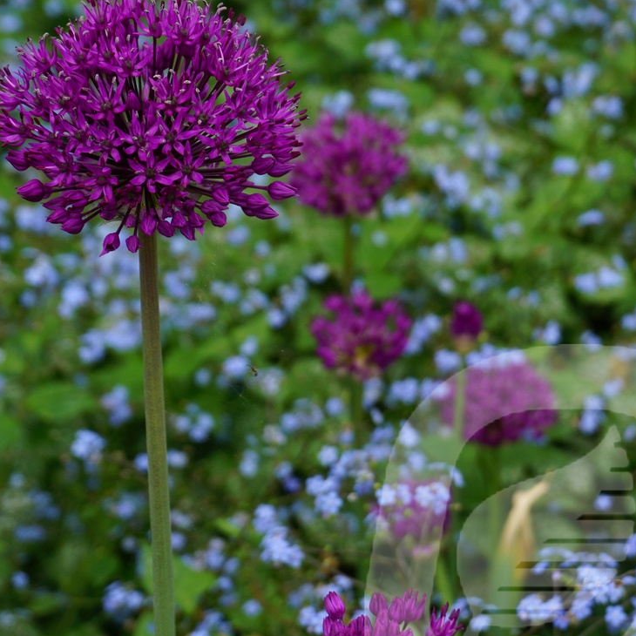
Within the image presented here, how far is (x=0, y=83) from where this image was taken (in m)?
1.67

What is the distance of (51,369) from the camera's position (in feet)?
12.5

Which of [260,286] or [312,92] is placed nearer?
[260,286]

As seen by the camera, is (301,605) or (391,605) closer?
(391,605)

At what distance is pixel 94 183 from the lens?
5.19 feet

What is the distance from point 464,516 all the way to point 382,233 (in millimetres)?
1321

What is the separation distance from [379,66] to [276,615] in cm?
316

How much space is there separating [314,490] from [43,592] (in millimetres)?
1186

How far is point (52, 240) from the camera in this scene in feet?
14.3

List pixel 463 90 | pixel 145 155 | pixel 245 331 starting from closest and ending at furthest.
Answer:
pixel 145 155
pixel 245 331
pixel 463 90

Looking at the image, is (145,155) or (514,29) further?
(514,29)

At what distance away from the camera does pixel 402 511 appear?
8.51 feet

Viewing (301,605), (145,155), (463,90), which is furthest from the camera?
(463,90)

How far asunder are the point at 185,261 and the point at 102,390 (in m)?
0.57

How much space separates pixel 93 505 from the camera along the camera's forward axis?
3.38 m

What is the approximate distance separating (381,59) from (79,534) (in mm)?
2730

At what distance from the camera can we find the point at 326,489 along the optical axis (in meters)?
2.59

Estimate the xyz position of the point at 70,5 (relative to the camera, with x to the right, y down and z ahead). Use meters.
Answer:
(-1.31, -1.65, 5.60)

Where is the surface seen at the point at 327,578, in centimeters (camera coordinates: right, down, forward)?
(2, 64, 268)

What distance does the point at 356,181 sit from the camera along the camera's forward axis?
9.91ft

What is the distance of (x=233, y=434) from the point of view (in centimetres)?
359

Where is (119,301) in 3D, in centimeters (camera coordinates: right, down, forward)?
(-74, -6, 402)

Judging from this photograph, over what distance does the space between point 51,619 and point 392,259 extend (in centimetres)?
174
